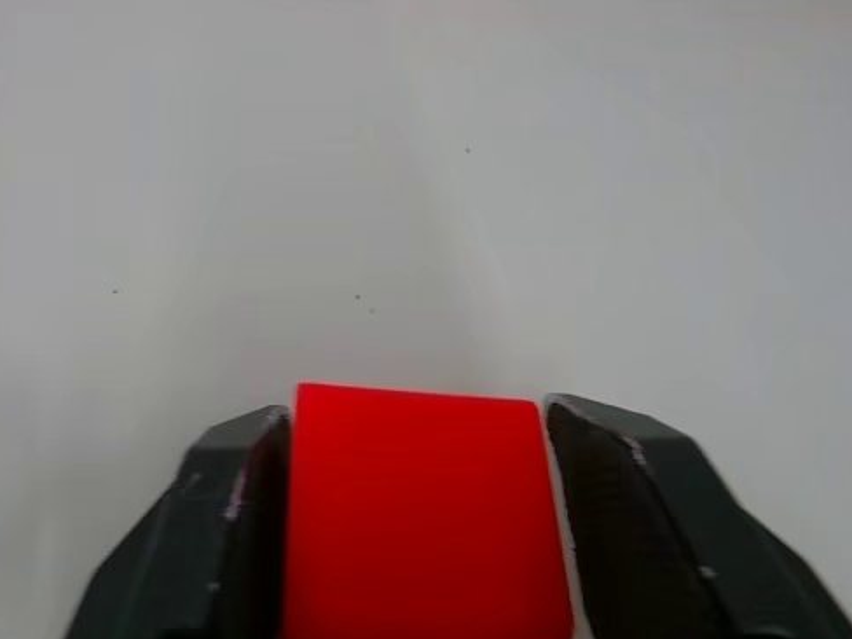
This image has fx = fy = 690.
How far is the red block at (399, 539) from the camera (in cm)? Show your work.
Real span ≈ 3.3 cm
Opposite edges: (286, 534), (562, 547)
Span in pixels = √((562 − 286)² + (547 − 534)²) = 276 px
Depth = focal length × real span ÷ span in pixels = 690 × 3.3 ÷ 276 = 8.2 cm
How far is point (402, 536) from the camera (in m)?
0.080
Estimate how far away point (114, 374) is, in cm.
11.9
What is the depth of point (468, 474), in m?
0.085
